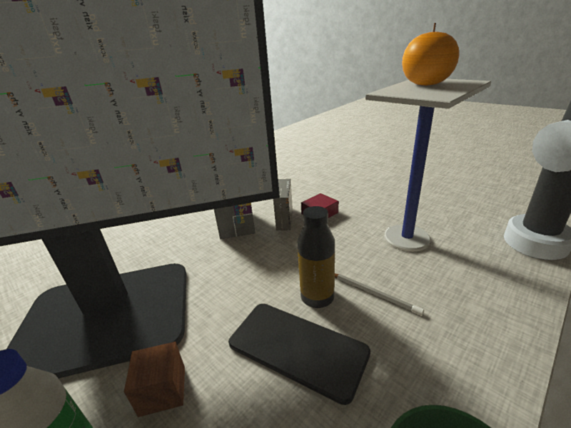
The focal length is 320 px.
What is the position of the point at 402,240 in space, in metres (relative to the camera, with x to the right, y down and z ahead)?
(0.198, 0.045, 0.545)

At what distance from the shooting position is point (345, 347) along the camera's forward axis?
1.233ft

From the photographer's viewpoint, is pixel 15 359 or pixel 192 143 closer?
pixel 15 359

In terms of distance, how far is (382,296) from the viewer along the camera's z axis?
44.2cm

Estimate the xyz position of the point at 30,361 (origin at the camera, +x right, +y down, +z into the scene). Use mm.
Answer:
(-306, 177, 386)

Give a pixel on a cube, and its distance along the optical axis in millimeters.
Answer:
(155, 379), 316 millimeters

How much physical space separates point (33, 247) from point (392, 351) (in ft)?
2.177

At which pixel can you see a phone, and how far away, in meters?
(302, 352), 0.374 meters

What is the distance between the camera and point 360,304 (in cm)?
44.0

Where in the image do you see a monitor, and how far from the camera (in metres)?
(124, 155), 0.348 metres

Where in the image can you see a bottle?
(316,259)

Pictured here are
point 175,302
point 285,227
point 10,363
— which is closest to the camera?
point 10,363

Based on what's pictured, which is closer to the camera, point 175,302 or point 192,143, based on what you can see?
point 192,143

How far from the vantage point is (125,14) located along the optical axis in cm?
29.0

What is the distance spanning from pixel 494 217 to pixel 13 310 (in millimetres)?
812

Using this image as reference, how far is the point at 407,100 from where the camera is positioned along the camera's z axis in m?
0.390

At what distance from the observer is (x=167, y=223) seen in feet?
2.172

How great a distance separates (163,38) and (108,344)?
0.357 meters

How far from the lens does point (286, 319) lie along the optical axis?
16.38 inches

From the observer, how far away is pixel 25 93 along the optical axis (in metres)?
0.300

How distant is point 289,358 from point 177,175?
24.7 centimetres
